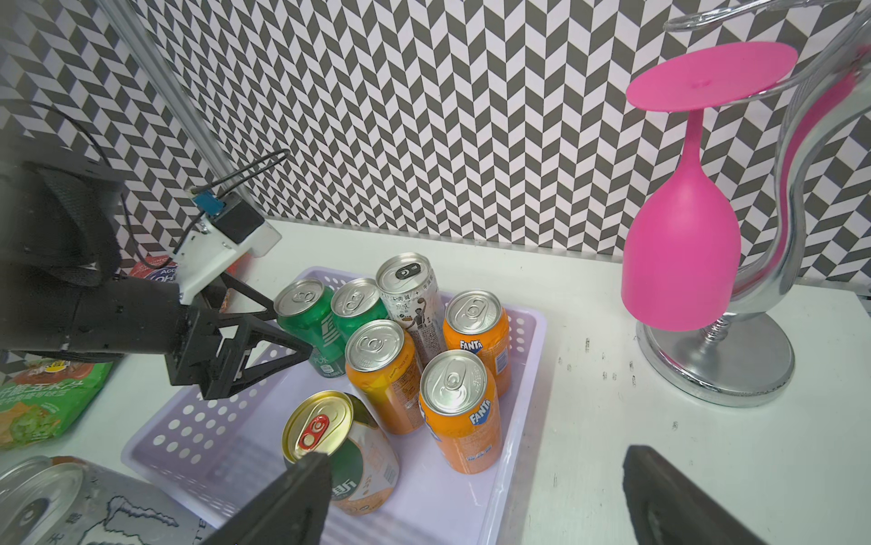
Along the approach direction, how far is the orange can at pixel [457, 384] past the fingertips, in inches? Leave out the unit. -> 4.6
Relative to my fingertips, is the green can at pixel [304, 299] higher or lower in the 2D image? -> higher
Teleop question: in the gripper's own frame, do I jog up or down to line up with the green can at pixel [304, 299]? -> down
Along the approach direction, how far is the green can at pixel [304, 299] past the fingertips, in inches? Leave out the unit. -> 8.8
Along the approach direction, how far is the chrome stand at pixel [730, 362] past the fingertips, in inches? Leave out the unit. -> 7.7
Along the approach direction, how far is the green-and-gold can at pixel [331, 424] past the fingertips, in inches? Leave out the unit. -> 3.9
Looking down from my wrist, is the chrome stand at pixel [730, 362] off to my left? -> nope
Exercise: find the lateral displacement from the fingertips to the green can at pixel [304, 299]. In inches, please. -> left 6.7
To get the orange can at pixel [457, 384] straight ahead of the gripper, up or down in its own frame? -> down
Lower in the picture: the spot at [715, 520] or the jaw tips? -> the spot at [715, 520]
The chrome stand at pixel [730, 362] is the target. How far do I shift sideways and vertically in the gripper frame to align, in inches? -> right 11.2 / down 4.9
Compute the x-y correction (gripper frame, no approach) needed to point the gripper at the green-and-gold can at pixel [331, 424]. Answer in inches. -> left 3.9 / down 4.1
